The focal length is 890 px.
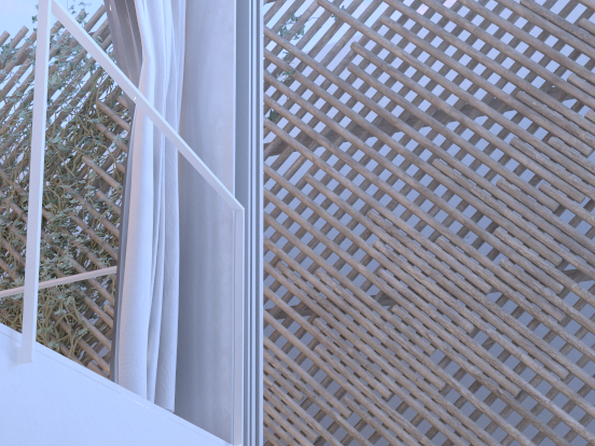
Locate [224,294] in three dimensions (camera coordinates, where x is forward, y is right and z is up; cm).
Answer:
(185, -15, -14)

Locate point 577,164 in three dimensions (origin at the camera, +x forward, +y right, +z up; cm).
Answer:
(375, 106, 19)

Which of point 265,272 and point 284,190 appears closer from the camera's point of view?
point 265,272

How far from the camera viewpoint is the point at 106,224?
13.9 ft

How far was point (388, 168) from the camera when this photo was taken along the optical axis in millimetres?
3964

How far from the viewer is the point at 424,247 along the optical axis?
3783mm

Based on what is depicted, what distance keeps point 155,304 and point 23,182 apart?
2.96 metres

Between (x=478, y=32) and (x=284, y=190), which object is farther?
(x=284, y=190)

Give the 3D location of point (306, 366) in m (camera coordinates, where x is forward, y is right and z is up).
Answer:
(5.05, 0.06, -0.79)

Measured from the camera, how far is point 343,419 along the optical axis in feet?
11.5

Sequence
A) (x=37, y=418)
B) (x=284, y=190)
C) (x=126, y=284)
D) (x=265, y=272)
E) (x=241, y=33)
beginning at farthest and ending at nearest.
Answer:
(x=284, y=190) > (x=265, y=272) > (x=241, y=33) > (x=126, y=284) > (x=37, y=418)

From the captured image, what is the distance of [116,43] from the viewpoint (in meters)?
2.24

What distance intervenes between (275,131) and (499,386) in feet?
4.94

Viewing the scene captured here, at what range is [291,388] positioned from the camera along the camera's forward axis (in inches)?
143

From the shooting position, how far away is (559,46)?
13.3 ft

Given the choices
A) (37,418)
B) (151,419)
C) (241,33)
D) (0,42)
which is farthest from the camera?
(0,42)

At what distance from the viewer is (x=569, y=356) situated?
14.9ft

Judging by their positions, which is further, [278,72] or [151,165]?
[278,72]

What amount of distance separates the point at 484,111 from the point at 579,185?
1.66 feet

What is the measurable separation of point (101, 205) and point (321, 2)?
130cm

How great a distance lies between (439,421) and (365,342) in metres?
0.45

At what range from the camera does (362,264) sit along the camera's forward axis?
12.7 feet

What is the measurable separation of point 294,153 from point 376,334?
7.32 ft
